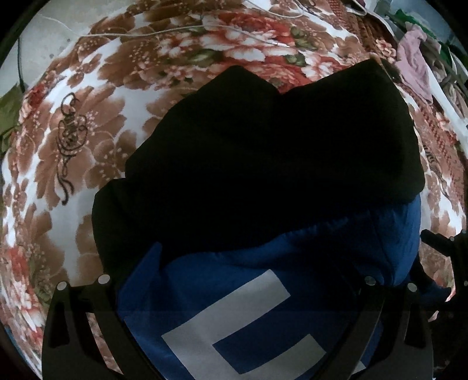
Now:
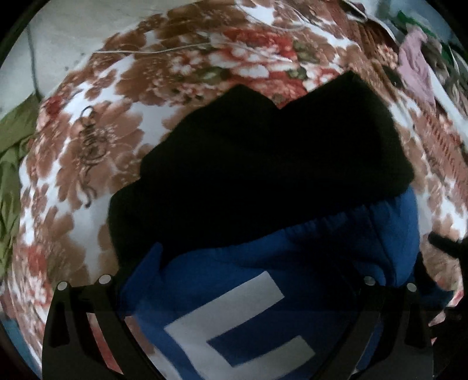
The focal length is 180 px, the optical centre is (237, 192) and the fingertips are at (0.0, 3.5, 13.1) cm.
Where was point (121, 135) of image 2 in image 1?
[102, 122]
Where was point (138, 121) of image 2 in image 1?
[120, 106]
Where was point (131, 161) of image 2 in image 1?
[111, 150]
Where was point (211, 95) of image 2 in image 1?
[201, 78]
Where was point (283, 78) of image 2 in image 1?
[281, 63]
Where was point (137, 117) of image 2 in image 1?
[120, 102]
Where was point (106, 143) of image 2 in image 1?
[86, 132]
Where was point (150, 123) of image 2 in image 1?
[133, 108]
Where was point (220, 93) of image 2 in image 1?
[212, 76]
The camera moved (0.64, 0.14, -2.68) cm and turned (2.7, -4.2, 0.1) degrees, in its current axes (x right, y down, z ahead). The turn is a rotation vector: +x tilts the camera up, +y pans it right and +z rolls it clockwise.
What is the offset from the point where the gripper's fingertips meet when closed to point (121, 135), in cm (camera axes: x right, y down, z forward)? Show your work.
Same point in image 1: (102, 122)
Lens distortion: too large to triangulate
Estimated depth ≈ 22.7 cm
Right of the camera ≈ -17.9 cm
Down from the camera ≈ -8.9 cm
Offset = (right, down, depth) − fingertips = (-17.9, -8.9, 22.7) − (0.0, 3.5, 13.1) = (-17.9, -12.4, 9.6) cm
Between the fingers? no
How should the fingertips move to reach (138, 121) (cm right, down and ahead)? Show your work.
Same point in image 1: (120, 106)
Lens distortion: too large to triangulate
Estimated depth ≈ 23.3 cm
Right of the camera ≈ -15.3 cm
Down from the camera ≈ -11.1 cm
Offset = (right, down, depth) − fingertips = (-15.3, -11.1, 23.3) − (0.0, 3.5, 13.1) = (-15.3, -14.6, 10.2) cm
Between the fingers? no
